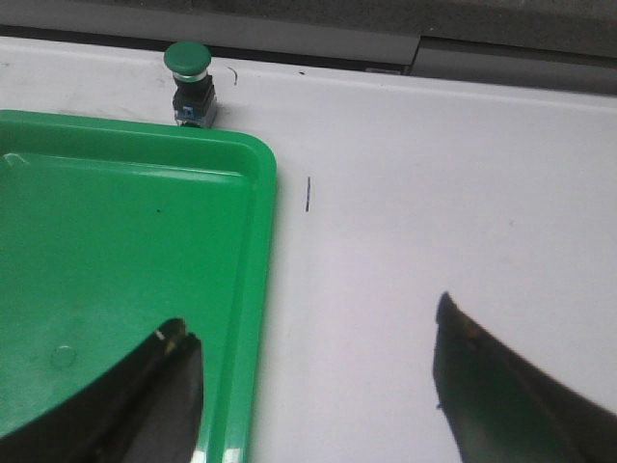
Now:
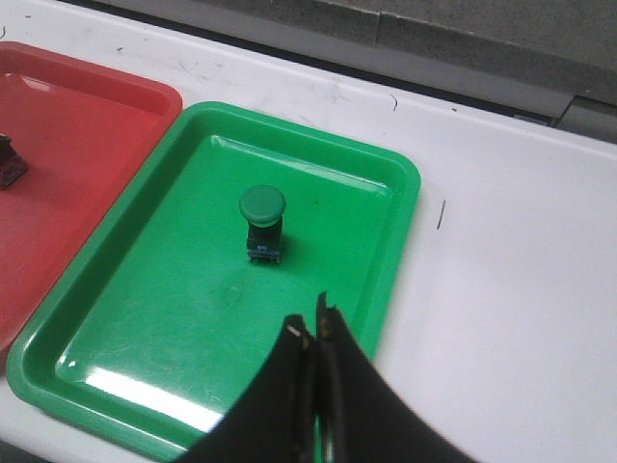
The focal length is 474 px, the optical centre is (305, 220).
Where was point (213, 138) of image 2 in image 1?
[8, 157]
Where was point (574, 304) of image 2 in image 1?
[461, 261]
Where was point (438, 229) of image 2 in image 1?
[307, 211]
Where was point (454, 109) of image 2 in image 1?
[301, 72]
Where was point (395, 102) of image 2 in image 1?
[235, 75]
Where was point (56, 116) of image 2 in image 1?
out of view
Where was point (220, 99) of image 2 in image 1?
[12, 107]
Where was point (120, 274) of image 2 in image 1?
out of view
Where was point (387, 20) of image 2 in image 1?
out of view
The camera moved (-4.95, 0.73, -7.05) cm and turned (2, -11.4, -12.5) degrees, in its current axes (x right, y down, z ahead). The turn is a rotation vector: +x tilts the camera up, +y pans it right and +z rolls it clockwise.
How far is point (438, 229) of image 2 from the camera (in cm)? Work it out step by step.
Same point in image 1: (307, 211)
Lens distortion: small
Corrected for the turn = (307, 211) rotated by (-2, 11.4, 12.5) degrees = (402, 239)
Disparity in x = 402 - 438 = -36 px
Pixels from centre = 402 - 305 = 97 px
Depth = (focal length * move right - pixels from centre * move ahead) / disparity = (474 * (-4.95) - 97 * (-7.05)) / (-36) = (-2346.3 - (-683.85)) / (-36) = -1662.45 / (-36) = 46.2 cm
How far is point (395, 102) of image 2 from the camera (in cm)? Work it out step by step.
Same point in image 1: (235, 75)
Lens distortion: small
Corrected for the turn = (235, 75) rotated by (-2, 11.4, 12.5) degrees = (360, 92)
Disparity in x = 360 - 395 = -35 px
Pixels from centre = 360 - 305 = 55 px
Depth = (focal length * move right - pixels from centre * move ahead) / disparity = (474 * (-4.95) - 55 * (-7.05)) / (-35) = (-2346.3 - (-387.75)) / (-35) = -1958.55 / (-35) = 56.0 cm
